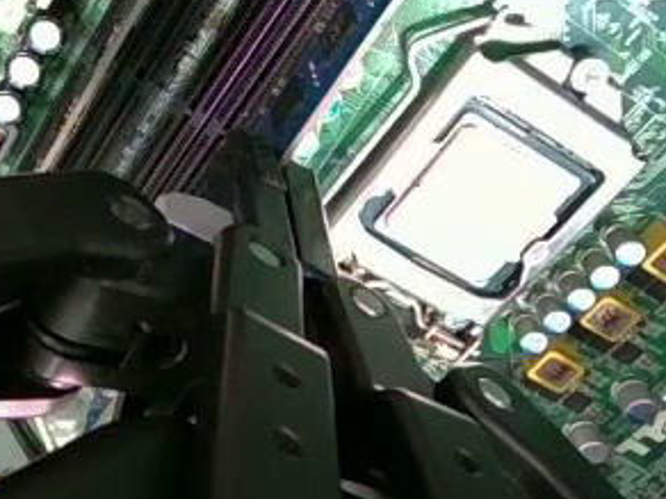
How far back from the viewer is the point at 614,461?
249 millimetres

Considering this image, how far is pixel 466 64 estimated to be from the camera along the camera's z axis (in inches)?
7.19

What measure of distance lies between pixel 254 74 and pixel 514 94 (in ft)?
0.170

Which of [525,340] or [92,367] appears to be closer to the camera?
[92,367]

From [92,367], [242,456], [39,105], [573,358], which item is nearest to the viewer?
[242,456]

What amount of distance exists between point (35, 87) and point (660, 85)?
0.125m

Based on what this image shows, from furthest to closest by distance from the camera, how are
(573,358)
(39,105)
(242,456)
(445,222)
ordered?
(573,358) > (445,222) > (39,105) > (242,456)

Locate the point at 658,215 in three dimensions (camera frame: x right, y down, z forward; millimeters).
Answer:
(70, -7, 210)

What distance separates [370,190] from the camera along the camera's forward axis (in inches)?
7.71

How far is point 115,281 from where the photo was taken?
0.110 meters

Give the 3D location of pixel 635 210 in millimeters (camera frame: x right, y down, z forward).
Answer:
(65, -8, 208)

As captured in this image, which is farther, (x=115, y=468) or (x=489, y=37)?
(x=489, y=37)

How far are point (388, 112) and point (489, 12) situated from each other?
27mm

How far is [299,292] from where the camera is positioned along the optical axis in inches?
4.81

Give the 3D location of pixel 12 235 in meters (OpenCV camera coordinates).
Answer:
(-0.036, -0.002, 0.098)

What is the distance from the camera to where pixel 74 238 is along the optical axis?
0.340 feet

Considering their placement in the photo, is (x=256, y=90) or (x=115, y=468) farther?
(x=256, y=90)

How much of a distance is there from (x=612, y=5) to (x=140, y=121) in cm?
9.5

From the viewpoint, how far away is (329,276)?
0.137m

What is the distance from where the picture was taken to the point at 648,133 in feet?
0.651

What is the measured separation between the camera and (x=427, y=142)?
0.191 m

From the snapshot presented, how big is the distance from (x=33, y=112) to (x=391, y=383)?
0.102 m

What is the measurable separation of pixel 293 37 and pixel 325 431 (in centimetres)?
10.5
